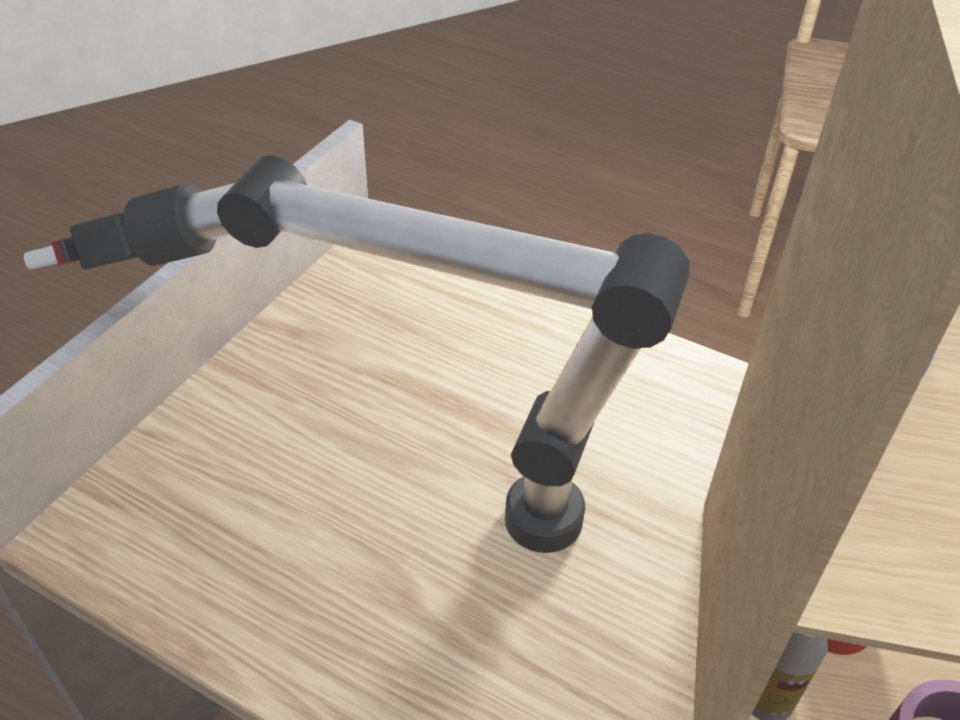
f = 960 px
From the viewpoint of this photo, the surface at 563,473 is 84 centimeters away.
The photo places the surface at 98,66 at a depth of 262 centimeters.
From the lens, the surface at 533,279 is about 73 centimeters away.
